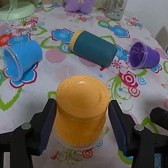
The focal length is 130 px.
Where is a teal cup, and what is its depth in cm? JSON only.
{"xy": [92, 49], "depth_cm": 29.7}
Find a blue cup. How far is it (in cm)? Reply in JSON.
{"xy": [21, 58], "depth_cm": 22.6}
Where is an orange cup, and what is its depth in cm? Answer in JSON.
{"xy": [81, 110], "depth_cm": 11.0}
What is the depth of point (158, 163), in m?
0.17
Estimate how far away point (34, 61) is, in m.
0.27
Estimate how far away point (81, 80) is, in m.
0.13
